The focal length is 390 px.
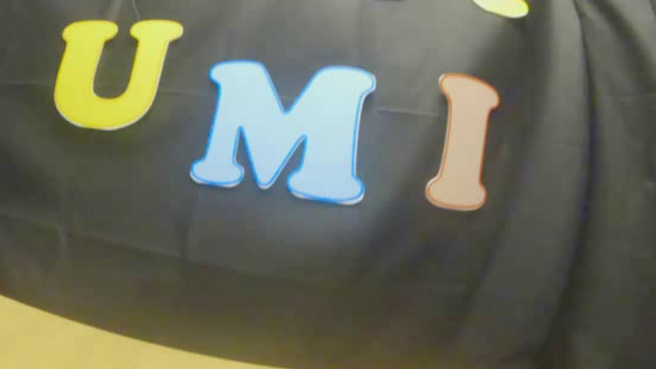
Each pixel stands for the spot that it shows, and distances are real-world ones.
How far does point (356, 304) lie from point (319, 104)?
17.37 inches

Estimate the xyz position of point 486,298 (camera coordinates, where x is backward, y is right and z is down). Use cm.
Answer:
(-73.2, 34.8, 25.9)

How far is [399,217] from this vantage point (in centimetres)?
71.9

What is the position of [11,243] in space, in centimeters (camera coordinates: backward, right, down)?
(-68.4, -75.1, 16.0)

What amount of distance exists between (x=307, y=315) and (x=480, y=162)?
0.480m

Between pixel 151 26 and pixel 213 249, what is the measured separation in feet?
1.884

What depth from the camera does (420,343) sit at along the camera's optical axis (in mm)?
729

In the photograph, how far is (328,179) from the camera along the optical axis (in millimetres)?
716

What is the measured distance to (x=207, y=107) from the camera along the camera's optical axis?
0.726 meters

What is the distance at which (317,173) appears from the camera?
717mm

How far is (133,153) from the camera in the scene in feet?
2.338

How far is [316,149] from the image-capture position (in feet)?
2.357

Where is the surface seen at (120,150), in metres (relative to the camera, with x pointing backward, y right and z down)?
(-0.711, -0.426, -0.086)

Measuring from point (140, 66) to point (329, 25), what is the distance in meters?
0.416

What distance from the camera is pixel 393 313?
2.377 ft

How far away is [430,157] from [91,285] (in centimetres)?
77.1

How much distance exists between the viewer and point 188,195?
0.715 metres

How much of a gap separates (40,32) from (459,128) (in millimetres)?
1016
